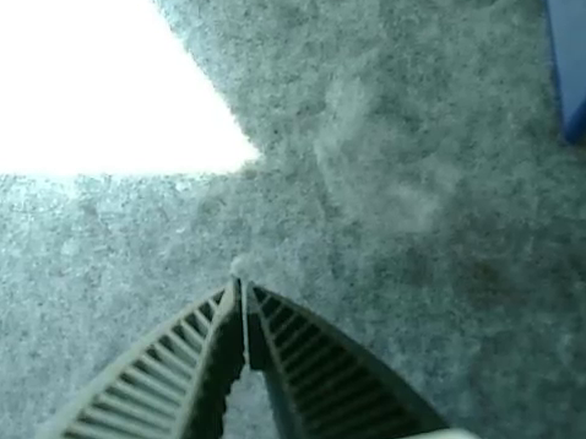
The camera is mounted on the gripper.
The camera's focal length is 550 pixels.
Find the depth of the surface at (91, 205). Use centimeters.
17.2
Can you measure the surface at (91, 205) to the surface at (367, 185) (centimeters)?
8.6
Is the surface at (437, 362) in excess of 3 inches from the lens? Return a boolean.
true
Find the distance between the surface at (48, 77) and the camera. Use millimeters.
185
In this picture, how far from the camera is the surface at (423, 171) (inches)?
5.6
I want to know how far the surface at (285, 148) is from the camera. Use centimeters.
15.4
